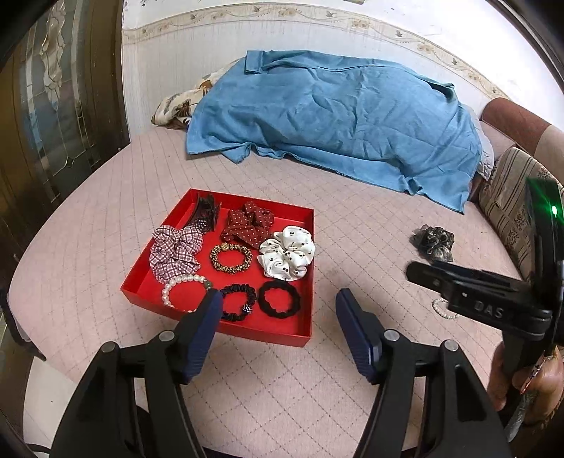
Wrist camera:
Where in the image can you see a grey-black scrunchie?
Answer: x=433, y=243
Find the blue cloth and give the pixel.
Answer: x=335, y=116
